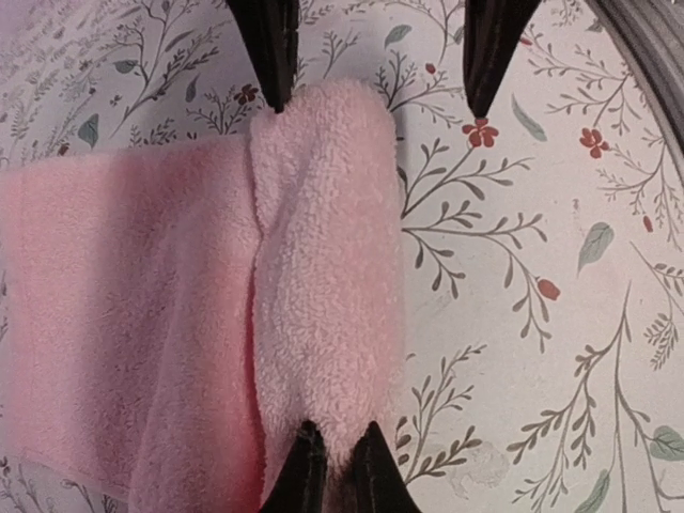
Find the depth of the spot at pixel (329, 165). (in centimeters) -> 10.4 cm
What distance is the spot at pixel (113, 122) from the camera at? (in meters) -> 0.191 m
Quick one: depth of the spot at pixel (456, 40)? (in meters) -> 0.181 m
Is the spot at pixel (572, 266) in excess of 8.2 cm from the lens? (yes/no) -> yes
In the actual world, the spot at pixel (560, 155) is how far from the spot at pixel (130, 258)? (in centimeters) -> 20.0 cm
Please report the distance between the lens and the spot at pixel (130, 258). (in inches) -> 5.4 in
